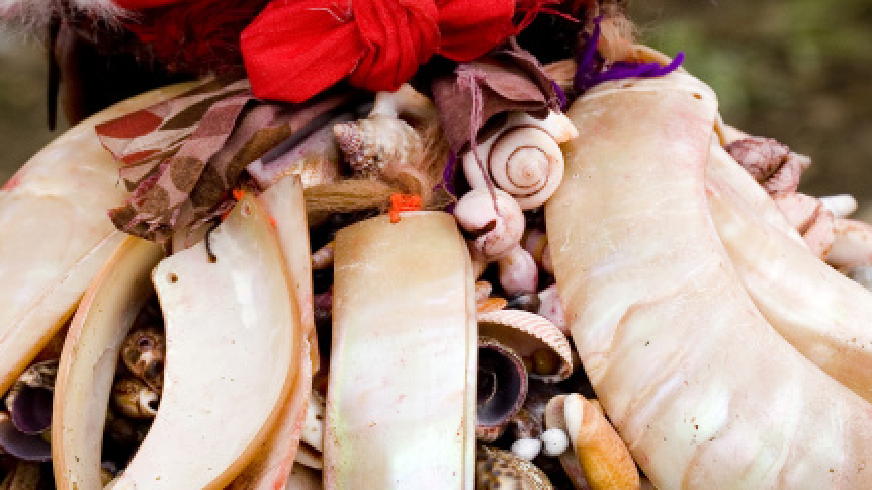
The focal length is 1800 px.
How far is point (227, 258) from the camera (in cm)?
47.6
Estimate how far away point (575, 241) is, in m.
0.489
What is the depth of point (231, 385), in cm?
45.2
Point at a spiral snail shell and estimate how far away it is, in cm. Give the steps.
Pixel: (518, 162)
Edge pixels: (464, 158), (563, 165)
Size in the image = √((563 − 464)² + (165 − 158)²) = 99 px
Physical size ≈ 2.7 cm
Distance = focal length × physical size ÷ size in the image = 1800 × 2.7 ÷ 99 = 49.1 cm
